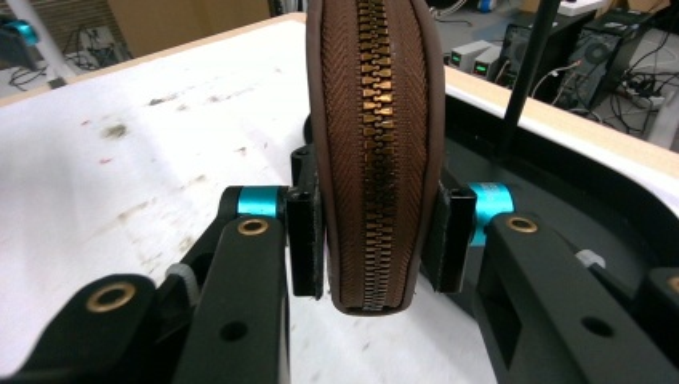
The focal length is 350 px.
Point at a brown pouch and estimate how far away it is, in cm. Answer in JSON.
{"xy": [373, 48], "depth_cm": 7.6}
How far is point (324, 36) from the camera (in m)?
0.078
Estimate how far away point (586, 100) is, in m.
1.382
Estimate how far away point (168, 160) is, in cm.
33.5
